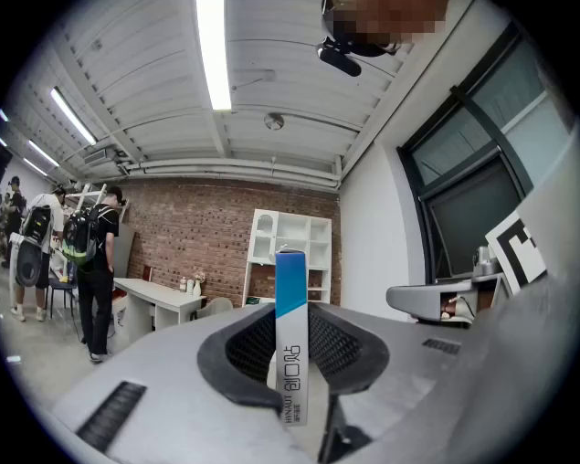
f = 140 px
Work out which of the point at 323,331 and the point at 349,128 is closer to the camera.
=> the point at 323,331
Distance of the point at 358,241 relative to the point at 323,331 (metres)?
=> approximately 1.85 m
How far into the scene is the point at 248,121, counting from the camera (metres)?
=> approximately 1.51 m
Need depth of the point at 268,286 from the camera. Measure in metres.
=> approximately 1.80 m
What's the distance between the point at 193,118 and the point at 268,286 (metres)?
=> approximately 2.58 m
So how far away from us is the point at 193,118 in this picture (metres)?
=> approximately 1.32 m
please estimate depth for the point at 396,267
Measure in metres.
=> approximately 1.04 m
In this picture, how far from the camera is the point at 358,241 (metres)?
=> approximately 1.70 m
